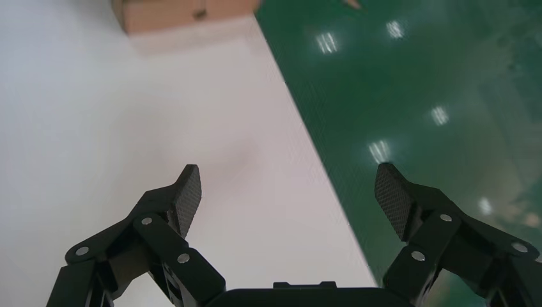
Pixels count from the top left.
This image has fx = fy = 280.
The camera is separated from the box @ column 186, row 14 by 0.320 meters.
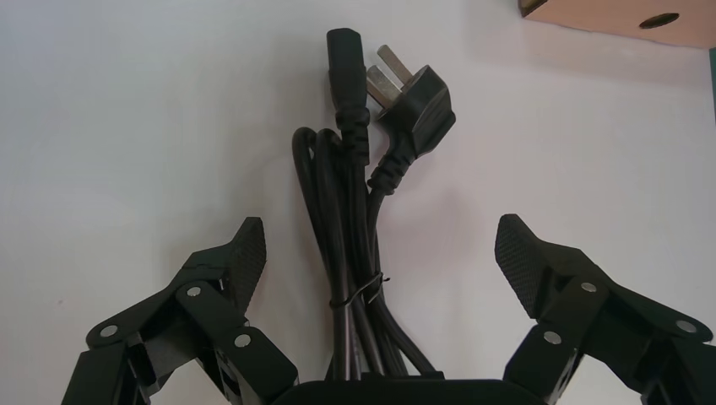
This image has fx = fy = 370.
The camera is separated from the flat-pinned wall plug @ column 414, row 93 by 0.161 meters.
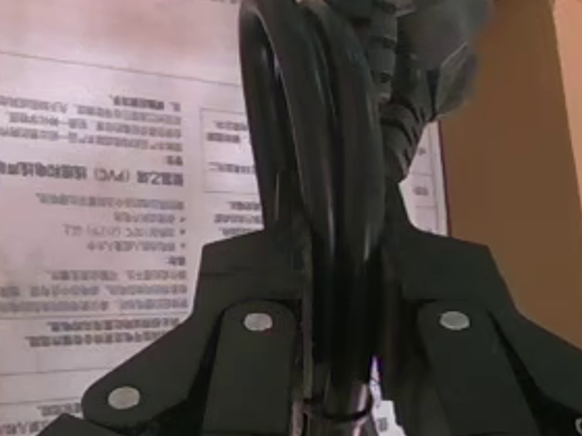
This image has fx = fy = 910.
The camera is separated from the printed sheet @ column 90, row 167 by 0.245 meters.
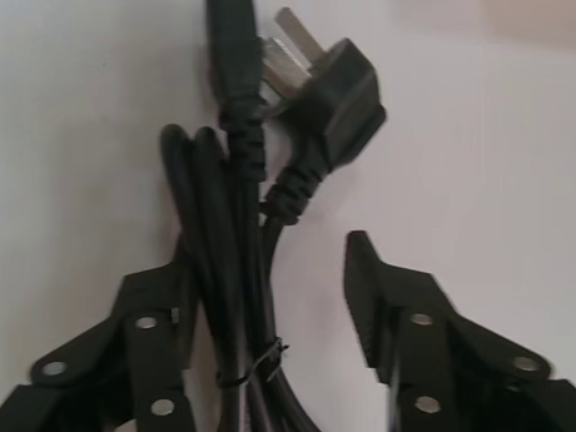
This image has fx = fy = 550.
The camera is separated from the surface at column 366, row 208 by 0.196 meters.
